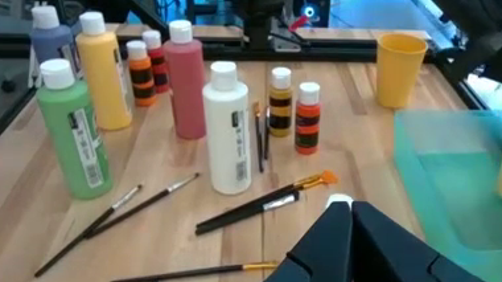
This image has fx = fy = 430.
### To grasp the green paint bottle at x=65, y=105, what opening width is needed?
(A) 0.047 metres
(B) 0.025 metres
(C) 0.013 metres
A

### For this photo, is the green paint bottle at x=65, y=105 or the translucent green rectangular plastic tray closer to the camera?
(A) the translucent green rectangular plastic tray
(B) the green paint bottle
B

